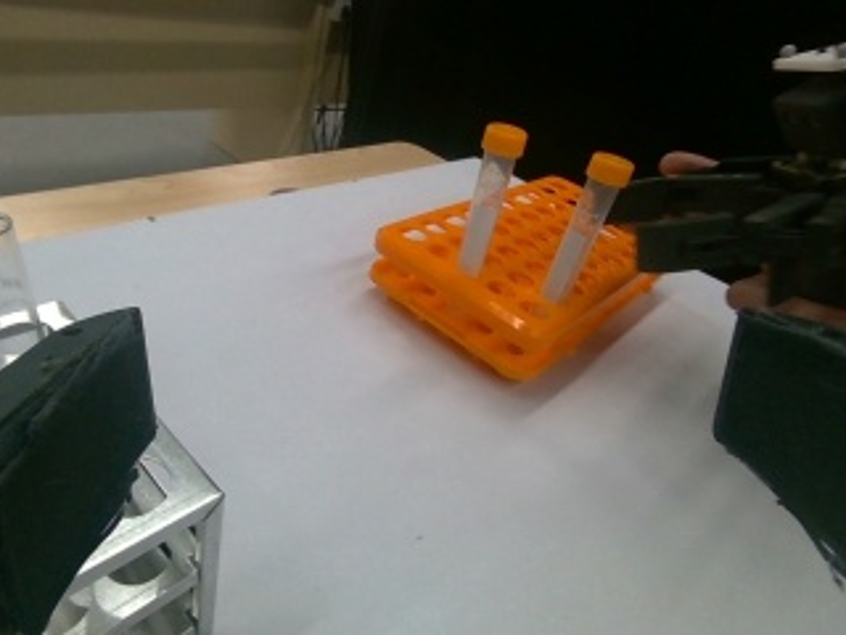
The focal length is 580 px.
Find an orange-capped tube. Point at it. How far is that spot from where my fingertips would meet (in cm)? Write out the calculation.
Where the fingertips would meet: at (421, 355), depth ≈ 11.4 cm
Orange-capped tube: at (503, 138), depth ≈ 28.5 cm
Ahead = object depth - fingertip depth = 28.5 - 11.4 = 17.1 cm
Right of the fingertips ≈ 5.6 cm
Down from the fingertips ≈ -9.6 cm
Straight-line distance = √(ahead² + right² + down²) = √(17.1² + 5.6² + (-9.6)²) = 20.4 cm
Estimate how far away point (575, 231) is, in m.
0.304
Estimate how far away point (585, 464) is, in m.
0.295
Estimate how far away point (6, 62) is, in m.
1.289
